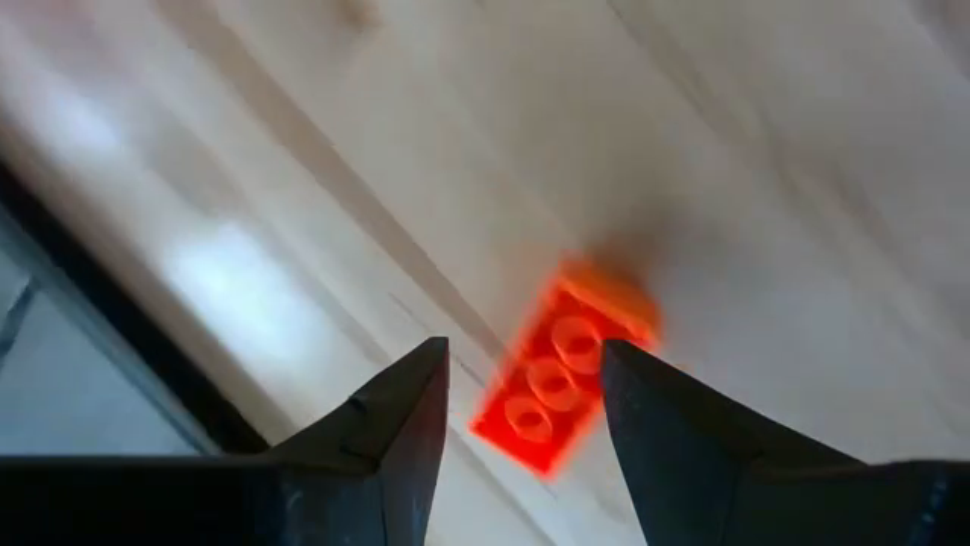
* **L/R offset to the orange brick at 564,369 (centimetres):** right: 1.1
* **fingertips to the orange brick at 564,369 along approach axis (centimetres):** 2.2
